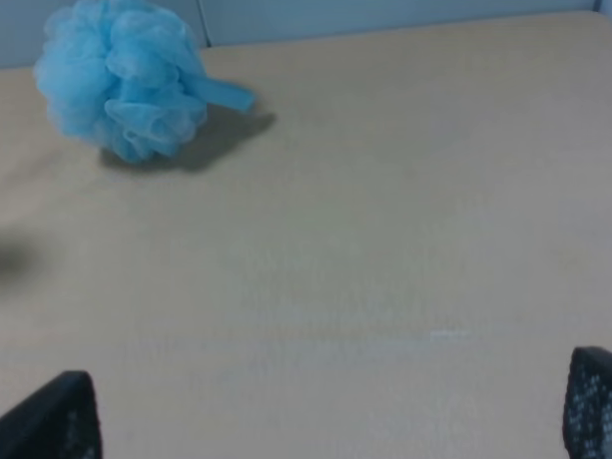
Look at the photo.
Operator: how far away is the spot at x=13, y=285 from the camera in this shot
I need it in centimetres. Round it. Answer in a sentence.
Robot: The spot at x=13, y=285 lies at roughly 47 cm from the camera.
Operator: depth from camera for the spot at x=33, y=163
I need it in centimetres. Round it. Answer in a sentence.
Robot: Seen from the camera, the spot at x=33, y=163 lies at a depth of 58 cm.
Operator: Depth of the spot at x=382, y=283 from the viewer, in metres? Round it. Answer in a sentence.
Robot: The z-distance from the camera to the spot at x=382, y=283 is 0.45 m.
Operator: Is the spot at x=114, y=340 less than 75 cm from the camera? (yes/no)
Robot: yes
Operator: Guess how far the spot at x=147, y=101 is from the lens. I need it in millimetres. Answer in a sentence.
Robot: Measured from the camera, the spot at x=147, y=101 is 519 mm away.
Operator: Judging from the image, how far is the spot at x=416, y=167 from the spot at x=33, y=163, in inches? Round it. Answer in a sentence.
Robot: The actual distance between the spot at x=416, y=167 and the spot at x=33, y=163 is close to 14 in.
